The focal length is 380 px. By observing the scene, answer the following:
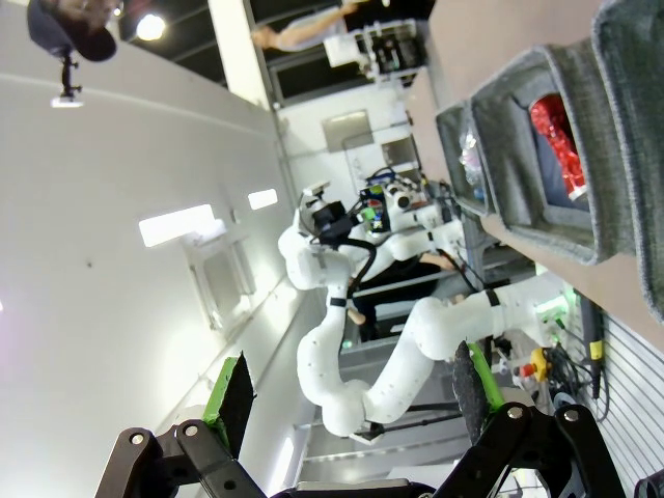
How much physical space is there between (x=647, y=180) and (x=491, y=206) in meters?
0.45

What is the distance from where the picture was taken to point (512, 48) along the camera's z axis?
1.550ft

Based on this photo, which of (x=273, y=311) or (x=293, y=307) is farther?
(x=293, y=307)

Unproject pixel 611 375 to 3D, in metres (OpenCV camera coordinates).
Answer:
(0.582, 0.241, 0.598)

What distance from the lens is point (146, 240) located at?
241.3 centimetres

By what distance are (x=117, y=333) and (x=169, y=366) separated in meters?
0.50

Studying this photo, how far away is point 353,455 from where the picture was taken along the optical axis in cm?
349.1

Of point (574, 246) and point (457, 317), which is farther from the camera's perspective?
point (457, 317)

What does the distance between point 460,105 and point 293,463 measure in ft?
12.29

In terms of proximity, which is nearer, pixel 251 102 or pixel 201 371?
pixel 201 371

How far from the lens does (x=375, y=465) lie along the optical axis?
3.35 m

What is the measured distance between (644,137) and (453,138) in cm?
72.1

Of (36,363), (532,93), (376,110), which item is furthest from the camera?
(376,110)

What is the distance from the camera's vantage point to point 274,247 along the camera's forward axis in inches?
194.38

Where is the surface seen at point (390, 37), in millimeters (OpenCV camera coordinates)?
(907, -3240, 4883)

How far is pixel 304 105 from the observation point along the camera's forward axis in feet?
21.19

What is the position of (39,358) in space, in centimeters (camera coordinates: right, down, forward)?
(-133.9, 46.6, 134.6)

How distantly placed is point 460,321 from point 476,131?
18.35 inches

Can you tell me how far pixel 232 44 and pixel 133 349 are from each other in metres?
5.90

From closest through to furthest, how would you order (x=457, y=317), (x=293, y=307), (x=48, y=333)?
(x=457, y=317), (x=48, y=333), (x=293, y=307)

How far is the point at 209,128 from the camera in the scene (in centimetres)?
376.9

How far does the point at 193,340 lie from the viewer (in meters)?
2.66

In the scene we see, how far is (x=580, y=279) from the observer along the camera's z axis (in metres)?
0.46
